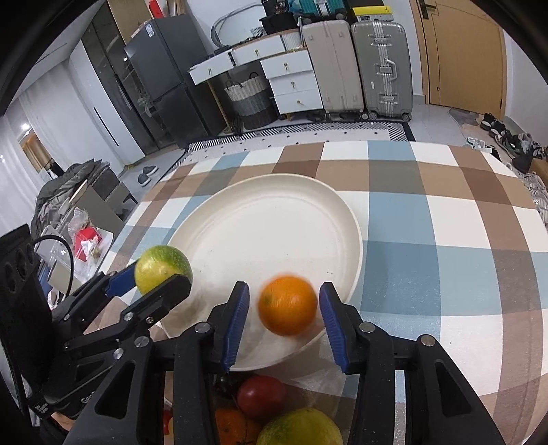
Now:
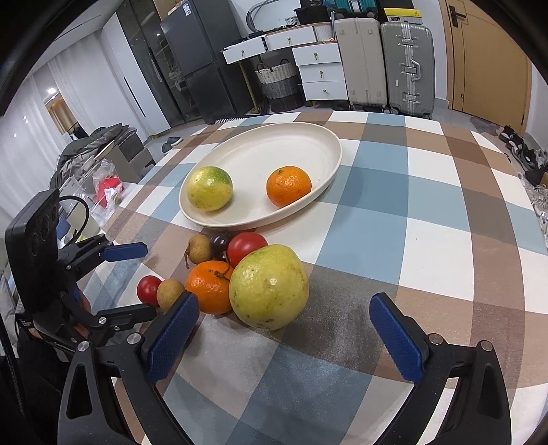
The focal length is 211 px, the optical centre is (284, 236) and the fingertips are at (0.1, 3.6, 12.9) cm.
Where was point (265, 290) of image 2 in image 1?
out of view
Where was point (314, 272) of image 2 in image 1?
[342, 406]
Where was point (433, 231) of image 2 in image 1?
[467, 327]
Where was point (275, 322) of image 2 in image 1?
out of view
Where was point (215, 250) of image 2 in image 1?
[220, 393]
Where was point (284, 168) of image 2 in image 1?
[278, 284]
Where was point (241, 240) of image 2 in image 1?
[254, 390]
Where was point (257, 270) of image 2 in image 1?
out of view
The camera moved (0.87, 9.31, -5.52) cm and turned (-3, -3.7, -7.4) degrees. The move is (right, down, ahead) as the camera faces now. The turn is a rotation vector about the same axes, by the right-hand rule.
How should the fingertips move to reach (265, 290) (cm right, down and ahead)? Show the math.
Same point in image 1: out of view, so can't triangulate
Depth by eye ≈ 11.7 cm
Right of the camera = (x - centre x) × depth / focal length = (265 - 284) × 11.7 / 211 = -1.1 cm
Down from the camera = (y - centre y) × depth / focal length = (290 - 236) × 11.7 / 211 = 3.0 cm
From the fingertips = (right, down, depth) - fingertips = (-1.1, 3.0, 11.7) - (0.1, 3.6, 12.9) = (-1.2, -0.6, -1.2) cm
Is that point where the fingertips would close? yes
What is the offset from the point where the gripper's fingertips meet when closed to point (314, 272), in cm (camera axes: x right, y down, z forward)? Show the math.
Same point in image 1: (342, 406)
Lens distortion: too large to triangulate
Depth by eye ≈ 17.1 cm
Right of the camera = (x - centre x) × depth / focal length = (314 - 284) × 17.1 / 211 = 2.4 cm
Down from the camera = (y - centre y) × depth / focal length = (272 - 236) × 17.1 / 211 = 2.9 cm
From the fingertips = (right, down, depth) - fingertips = (2.4, 2.9, 17.1) - (0.1, 3.6, 12.9) = (2.3, -0.7, 4.2) cm
Is that point where the fingertips would close? no
